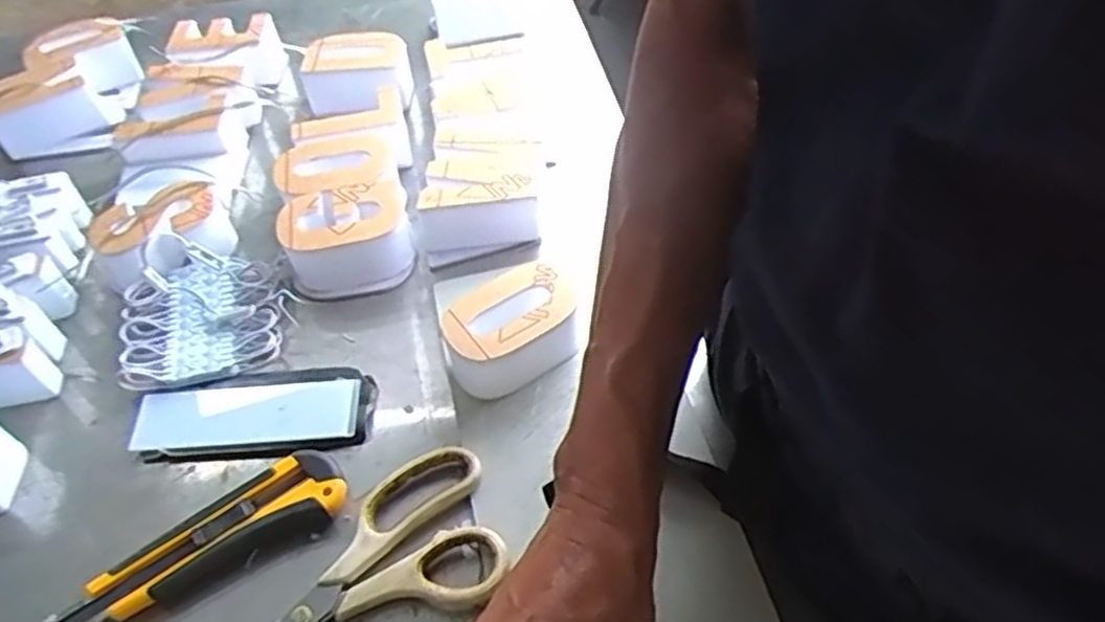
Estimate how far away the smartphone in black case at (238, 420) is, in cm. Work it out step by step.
Endpoints: (134, 425), (375, 406)
Real size ≈ 14.8 cm
Size in the image = √((375 - 134)² + (425 - 406)²) = 242 px
Focal length ≈ 810 px
Distance = focal length × real size / size in the image = 810 × 14.8 / 242 = 49.5 cm
